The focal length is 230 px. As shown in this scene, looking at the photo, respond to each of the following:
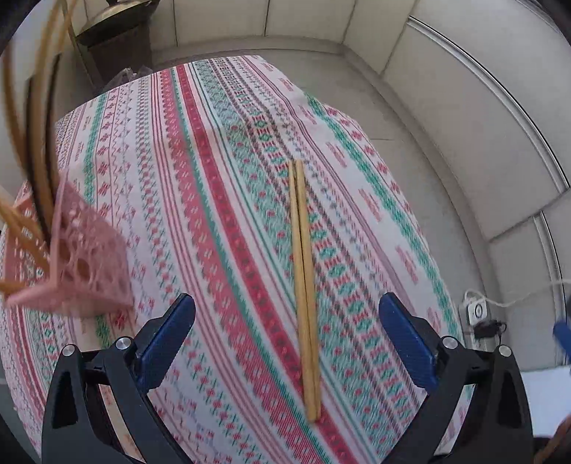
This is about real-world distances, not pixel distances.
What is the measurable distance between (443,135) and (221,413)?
82.7 cm

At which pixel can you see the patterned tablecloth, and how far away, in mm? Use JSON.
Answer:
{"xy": [214, 198], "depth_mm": 205}

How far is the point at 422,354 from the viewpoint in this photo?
6.3 cm

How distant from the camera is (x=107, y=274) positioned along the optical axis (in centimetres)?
12.8

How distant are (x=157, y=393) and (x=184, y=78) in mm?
409

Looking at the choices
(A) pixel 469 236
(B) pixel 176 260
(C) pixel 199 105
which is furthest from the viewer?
(A) pixel 469 236

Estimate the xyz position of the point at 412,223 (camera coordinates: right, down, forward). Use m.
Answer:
(0.139, -0.009, 0.222)

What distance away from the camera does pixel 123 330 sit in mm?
145

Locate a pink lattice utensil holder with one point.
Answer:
(87, 260)

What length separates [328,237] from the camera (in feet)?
0.671

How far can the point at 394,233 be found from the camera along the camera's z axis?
21.4 cm

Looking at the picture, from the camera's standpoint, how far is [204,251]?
0.604 feet

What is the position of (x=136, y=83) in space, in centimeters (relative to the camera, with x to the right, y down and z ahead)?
(-25.6, -25.3, 26.3)

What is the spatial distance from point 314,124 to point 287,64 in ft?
2.683

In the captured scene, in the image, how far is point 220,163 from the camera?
222mm

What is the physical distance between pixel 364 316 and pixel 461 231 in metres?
0.641

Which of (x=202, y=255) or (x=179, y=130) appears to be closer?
(x=202, y=255)

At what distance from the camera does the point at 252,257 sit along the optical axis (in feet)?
0.616

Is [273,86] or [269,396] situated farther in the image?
[273,86]
